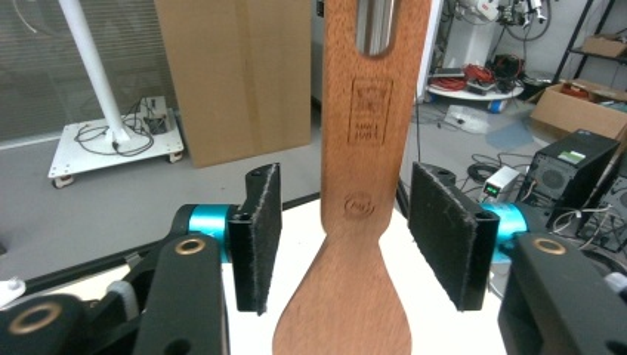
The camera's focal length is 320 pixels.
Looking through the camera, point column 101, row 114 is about 2.15 m away.
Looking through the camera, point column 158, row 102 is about 2.06 m away.
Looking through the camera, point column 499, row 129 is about 2.26 m away.
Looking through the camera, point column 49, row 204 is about 1.55 m away.
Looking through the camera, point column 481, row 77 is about 2.43 m away.
